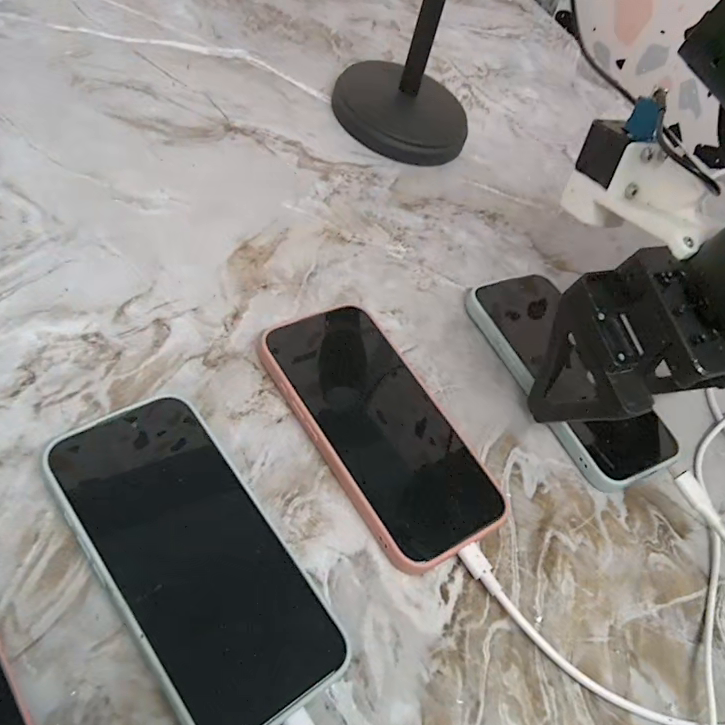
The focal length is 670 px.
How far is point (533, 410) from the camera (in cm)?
38.4
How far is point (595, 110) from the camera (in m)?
0.628
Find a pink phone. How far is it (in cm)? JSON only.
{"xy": [426, 497], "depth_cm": 33.0}
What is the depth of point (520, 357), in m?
0.401
